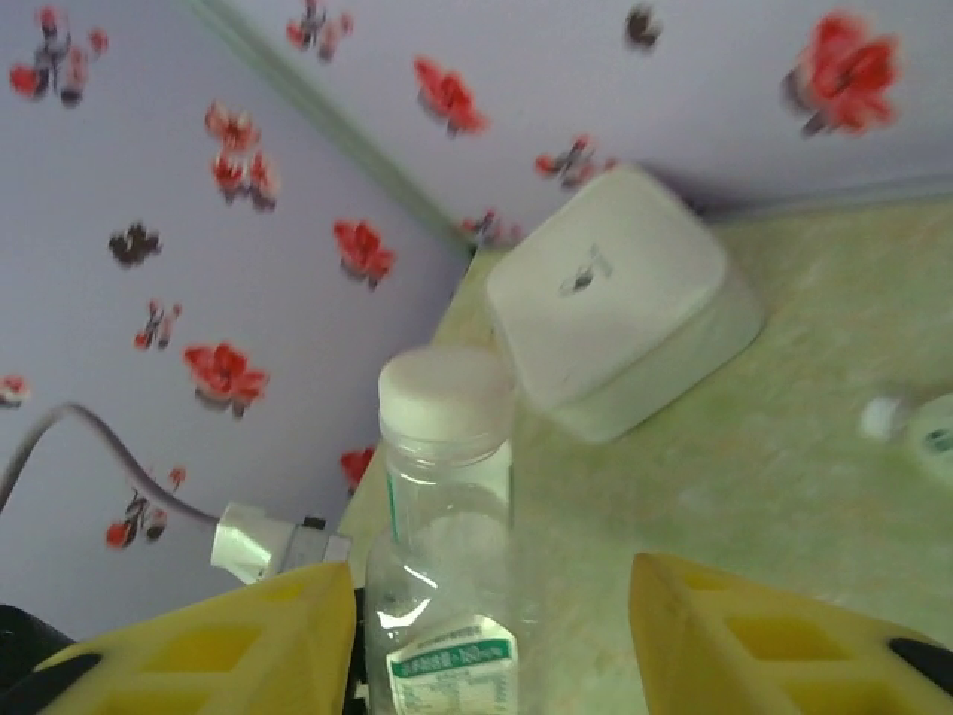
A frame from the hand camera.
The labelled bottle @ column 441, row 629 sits 0.11 metres from the gripper's fingertips.
